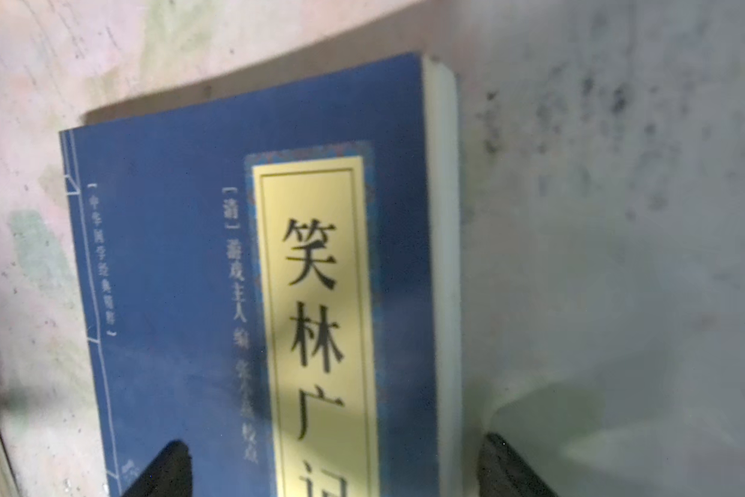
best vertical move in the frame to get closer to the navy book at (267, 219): up
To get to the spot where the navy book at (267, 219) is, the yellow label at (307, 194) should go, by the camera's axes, 1 cm left, 0 cm down and 1 cm forward.
